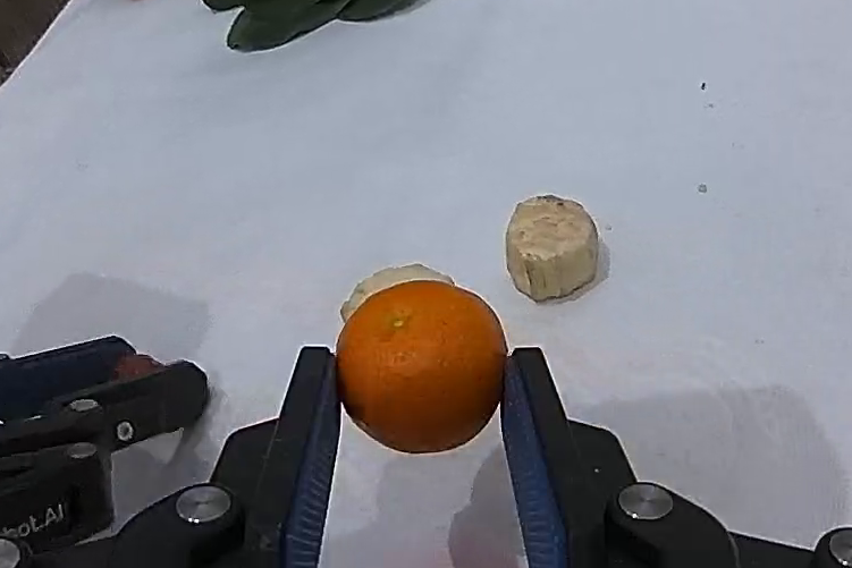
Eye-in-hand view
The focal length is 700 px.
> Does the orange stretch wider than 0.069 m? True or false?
false
